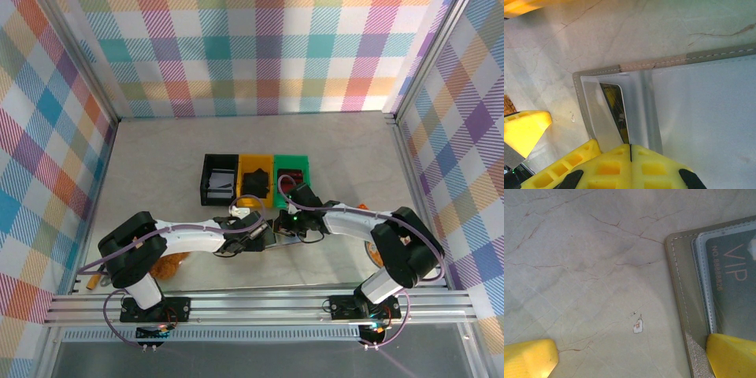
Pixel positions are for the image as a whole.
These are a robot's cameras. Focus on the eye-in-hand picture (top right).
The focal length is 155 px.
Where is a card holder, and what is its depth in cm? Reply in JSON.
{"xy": [693, 118], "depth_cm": 8.7}
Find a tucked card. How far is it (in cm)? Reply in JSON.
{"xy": [616, 114], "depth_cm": 11.8}
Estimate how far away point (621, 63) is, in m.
0.107
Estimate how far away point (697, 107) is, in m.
0.084
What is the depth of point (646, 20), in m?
0.088
